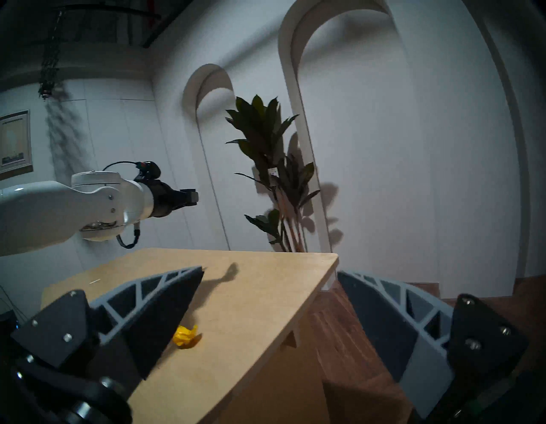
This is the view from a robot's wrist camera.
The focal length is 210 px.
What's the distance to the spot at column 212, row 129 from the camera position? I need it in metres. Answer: 2.21
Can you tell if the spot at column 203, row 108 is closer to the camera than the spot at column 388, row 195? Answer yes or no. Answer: no
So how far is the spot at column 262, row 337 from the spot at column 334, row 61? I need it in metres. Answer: 1.72
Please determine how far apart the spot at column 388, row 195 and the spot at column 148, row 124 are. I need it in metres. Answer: 2.56
